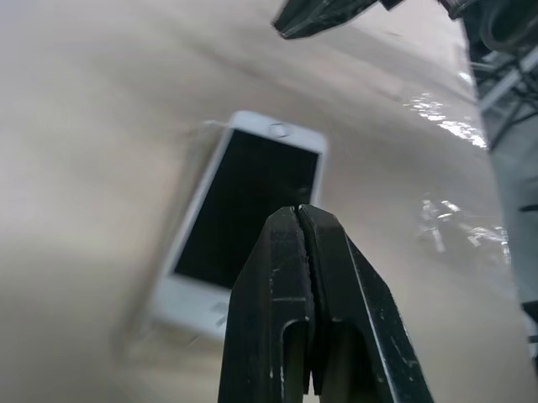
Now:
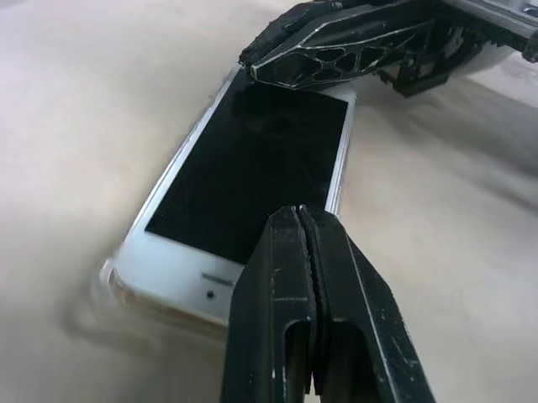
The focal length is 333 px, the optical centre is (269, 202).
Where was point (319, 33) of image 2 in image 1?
moved
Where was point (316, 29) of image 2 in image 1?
moved
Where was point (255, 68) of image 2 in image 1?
moved
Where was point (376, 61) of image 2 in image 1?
moved
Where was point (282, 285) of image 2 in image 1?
on the gripper
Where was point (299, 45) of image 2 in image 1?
moved
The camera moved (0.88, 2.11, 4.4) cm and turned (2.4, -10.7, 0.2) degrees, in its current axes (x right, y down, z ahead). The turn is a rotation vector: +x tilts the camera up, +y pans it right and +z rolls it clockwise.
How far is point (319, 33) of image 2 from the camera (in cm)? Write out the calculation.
Same point in image 1: it moved, so can't triangulate
Depth by eye ≈ 12.0 cm
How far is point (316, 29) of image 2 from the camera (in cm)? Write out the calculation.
Same point in image 1: it moved, so can't triangulate
Depth by eye ≈ 12.0 cm
